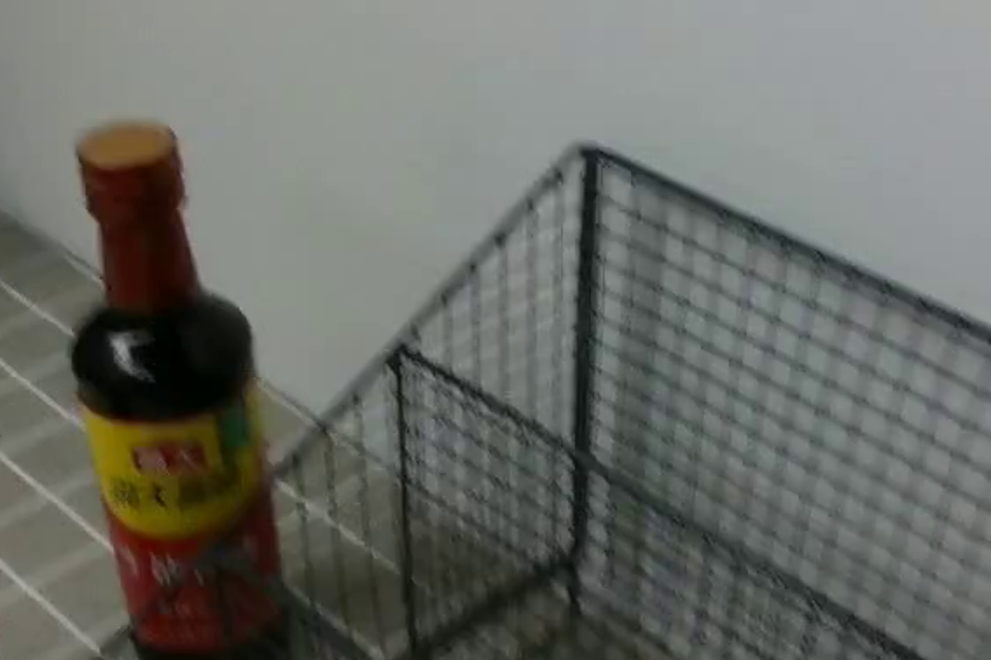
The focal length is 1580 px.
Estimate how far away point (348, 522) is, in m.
0.703
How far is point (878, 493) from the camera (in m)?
0.543
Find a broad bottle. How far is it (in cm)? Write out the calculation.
Pixel: (165, 341)
Opposite edges: (85, 416), (253, 395)
Apparent size = sqrt((253 - 85)^2 + (416 - 395)^2) = 169 px
True size: about 5.5 cm
Depth = focal length * true size / apparent size = 1580 * 5.5 / 169 = 51.4 cm
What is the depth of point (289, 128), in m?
0.673
